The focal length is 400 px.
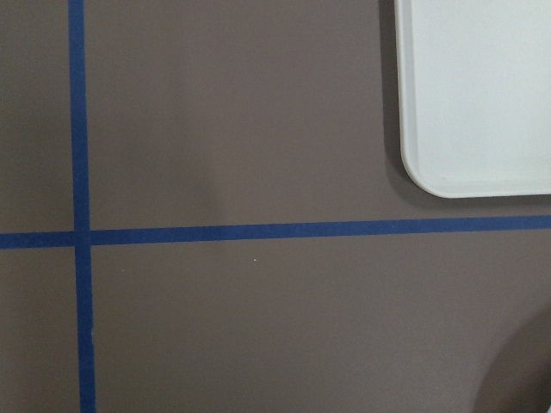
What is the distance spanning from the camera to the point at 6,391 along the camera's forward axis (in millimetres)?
256

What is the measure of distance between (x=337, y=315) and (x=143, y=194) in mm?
155

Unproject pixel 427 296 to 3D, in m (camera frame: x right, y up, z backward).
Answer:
(0.107, -0.062, -0.282)

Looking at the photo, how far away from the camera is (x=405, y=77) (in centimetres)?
27.7

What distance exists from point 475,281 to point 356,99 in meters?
0.155

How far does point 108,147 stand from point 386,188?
19.0 cm

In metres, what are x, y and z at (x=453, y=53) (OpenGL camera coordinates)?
(0.125, 0.110, -0.282)

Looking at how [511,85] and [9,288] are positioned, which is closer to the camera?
[9,288]

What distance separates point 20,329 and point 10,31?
0.194 m

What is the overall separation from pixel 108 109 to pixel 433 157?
22.3 cm

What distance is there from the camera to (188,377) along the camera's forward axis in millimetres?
267

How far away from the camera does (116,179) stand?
0.866ft

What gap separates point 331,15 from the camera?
0.909ft

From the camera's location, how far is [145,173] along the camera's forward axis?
266 millimetres

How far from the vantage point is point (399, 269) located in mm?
281

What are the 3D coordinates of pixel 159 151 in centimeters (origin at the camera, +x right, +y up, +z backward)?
(-7.7, 3.8, -26.7)

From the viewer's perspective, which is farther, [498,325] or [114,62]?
[498,325]

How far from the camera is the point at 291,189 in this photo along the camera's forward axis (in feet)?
0.900

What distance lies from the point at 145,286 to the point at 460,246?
220 millimetres

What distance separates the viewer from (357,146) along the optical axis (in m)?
0.278

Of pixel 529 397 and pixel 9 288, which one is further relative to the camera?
pixel 529 397
